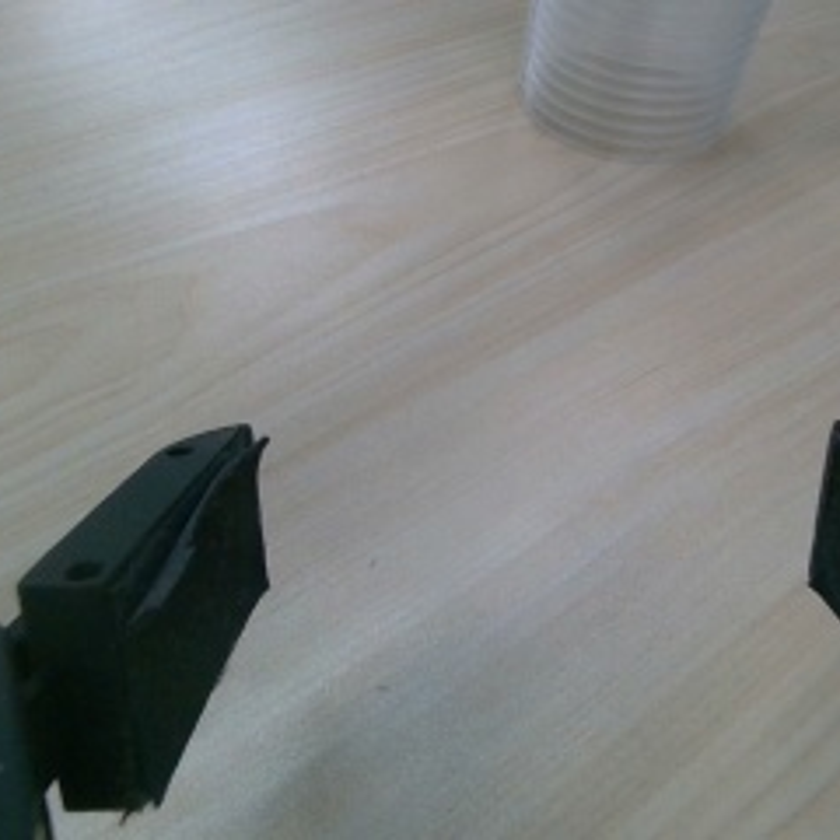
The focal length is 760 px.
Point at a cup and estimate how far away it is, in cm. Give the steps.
Location: (631, 68)
Edges: (523, 80), (740, 80)
Size in pixels = 740 - 523 = 217 px
Actual size ≈ 6.7 cm
Distance = focal length × actual size / size in pixels = 760 × 6.7 / 217 = 23.5 cm
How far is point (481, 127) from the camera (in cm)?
24.6
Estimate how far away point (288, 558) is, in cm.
15.2
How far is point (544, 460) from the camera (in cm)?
17.1
